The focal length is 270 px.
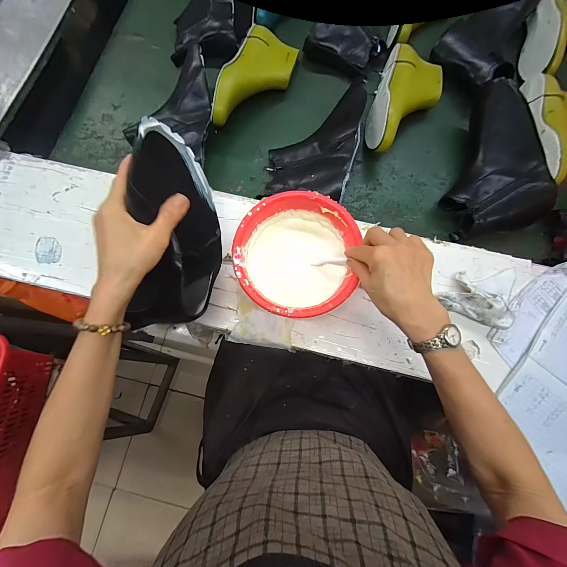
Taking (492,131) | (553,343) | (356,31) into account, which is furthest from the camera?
(356,31)

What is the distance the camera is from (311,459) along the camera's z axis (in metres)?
0.286

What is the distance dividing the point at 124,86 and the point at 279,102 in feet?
1.170

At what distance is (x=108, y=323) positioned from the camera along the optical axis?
28.9 cm

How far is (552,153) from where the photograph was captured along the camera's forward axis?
1.542 feet

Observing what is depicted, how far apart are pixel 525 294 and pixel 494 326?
9.3 cm

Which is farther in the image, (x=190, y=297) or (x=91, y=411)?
(x=190, y=297)

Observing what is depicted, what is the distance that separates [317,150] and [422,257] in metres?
0.303

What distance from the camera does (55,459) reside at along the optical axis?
273 mm

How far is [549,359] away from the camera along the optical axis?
42.2 cm

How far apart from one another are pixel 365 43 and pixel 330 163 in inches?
12.43

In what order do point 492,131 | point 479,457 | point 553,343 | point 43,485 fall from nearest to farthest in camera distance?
point 43,485, point 479,457, point 553,343, point 492,131

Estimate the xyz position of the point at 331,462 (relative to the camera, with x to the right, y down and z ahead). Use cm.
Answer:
(4.9, 18.4, 27.7)

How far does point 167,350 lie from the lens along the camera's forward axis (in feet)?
3.874

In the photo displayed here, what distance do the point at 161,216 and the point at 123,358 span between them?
1054mm

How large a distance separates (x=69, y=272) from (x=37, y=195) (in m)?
0.163

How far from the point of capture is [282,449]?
11.86 inches

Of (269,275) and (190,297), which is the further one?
(269,275)

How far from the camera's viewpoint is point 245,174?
0.556 m

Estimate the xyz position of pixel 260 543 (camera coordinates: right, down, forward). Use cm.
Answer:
(-1.5, 16.3, 16.9)

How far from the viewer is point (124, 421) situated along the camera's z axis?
1.093 metres

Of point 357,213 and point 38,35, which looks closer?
point 357,213

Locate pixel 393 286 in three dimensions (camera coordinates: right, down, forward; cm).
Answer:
(12.5, 0.3, 30.6)
